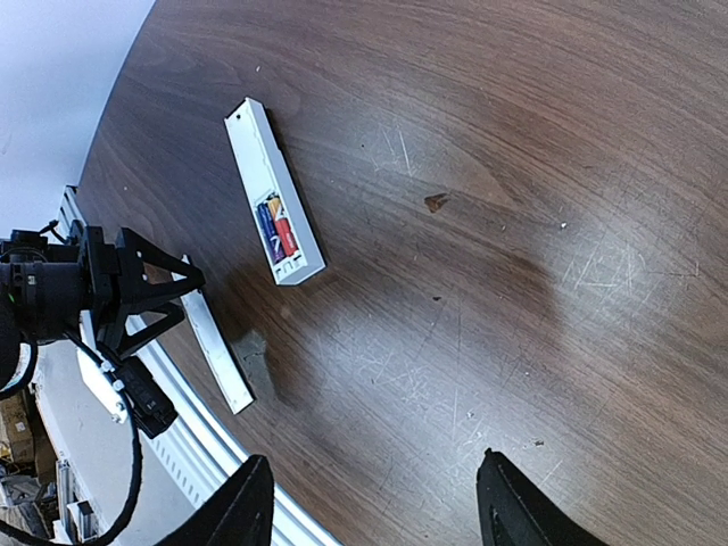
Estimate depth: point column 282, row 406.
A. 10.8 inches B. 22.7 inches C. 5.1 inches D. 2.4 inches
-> A. 10.8 inches
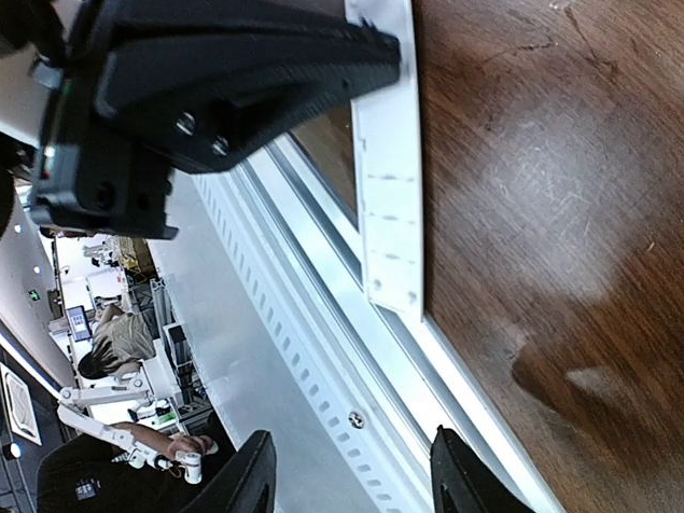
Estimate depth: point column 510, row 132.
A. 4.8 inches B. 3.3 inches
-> B. 3.3 inches
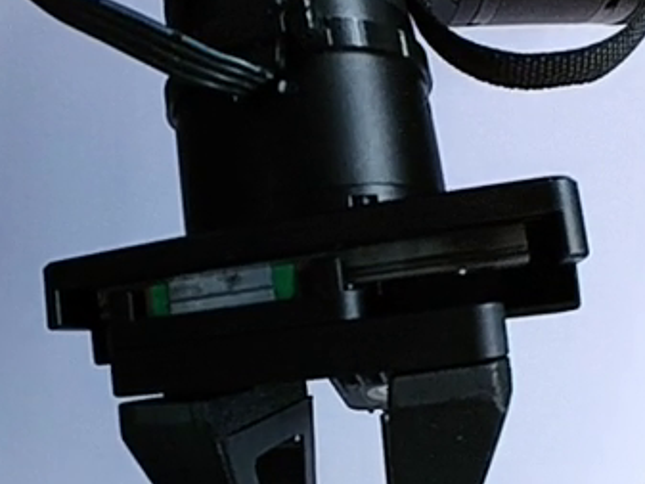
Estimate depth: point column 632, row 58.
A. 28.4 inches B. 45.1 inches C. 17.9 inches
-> A. 28.4 inches
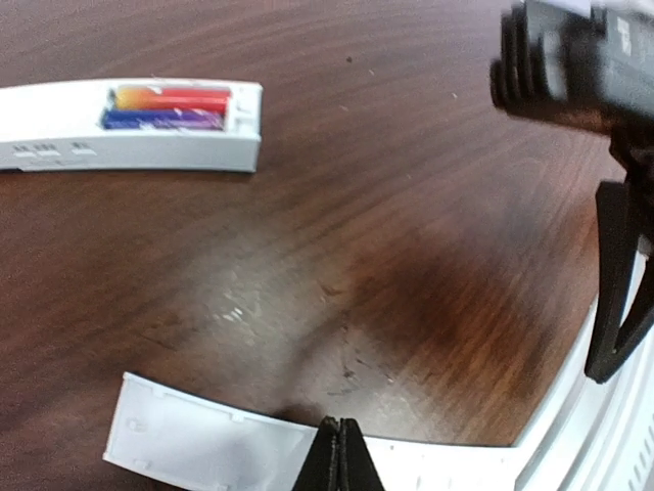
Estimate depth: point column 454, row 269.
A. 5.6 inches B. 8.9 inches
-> A. 5.6 inches
